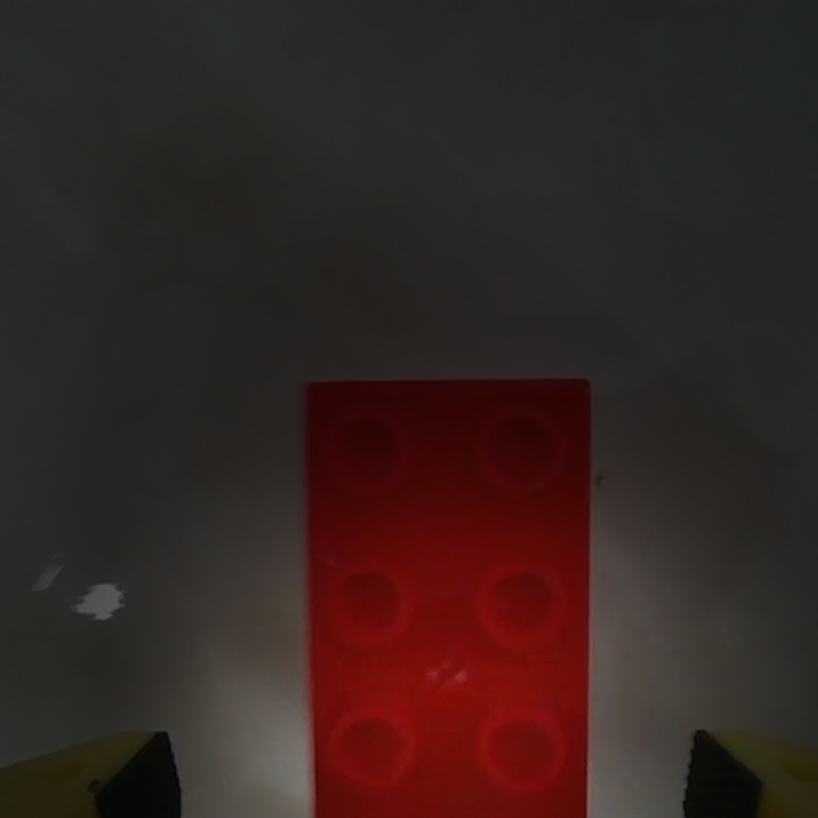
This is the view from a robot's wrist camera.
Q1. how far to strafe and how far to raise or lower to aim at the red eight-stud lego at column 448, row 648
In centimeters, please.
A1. Right 0.1 cm, up 1.9 cm.

